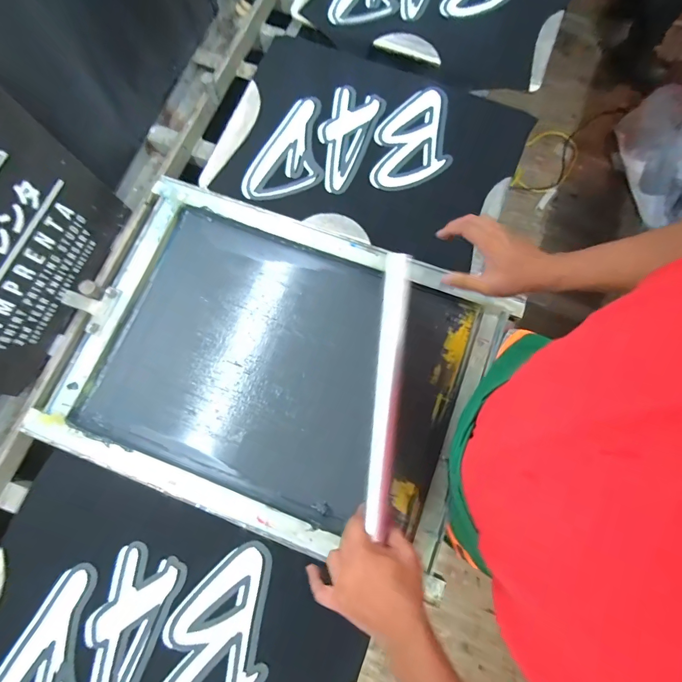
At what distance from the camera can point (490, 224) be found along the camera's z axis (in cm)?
51.7

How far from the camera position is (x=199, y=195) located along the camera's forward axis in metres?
0.684

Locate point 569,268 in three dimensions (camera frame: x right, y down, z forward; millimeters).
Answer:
(280, -89, 470)

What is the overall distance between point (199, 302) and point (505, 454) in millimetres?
528

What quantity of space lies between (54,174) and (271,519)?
615 millimetres

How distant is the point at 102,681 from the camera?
21.42 inches

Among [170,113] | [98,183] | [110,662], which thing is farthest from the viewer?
[170,113]

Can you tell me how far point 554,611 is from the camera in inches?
9.77

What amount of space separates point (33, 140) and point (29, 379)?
38.1 cm

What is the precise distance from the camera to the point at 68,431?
1.951 feet

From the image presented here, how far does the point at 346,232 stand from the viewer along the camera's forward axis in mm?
711

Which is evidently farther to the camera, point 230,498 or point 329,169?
point 329,169

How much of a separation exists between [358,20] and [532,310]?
0.716 meters

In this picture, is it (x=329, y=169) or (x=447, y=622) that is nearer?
(x=329, y=169)

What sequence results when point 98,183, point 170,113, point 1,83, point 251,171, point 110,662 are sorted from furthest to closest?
point 170,113 > point 251,171 > point 98,183 > point 110,662 > point 1,83

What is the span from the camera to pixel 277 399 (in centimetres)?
61.8

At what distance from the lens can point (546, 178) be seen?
5.575 ft

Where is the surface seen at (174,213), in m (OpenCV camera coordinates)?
(-0.297, -0.228, 0.682)

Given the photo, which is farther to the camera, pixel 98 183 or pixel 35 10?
pixel 98 183

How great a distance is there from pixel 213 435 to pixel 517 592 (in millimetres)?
465

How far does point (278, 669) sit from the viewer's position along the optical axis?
551mm

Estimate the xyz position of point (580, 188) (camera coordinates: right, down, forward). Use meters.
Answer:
(1.066, -0.679, 1.708)

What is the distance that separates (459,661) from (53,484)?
1.325 m
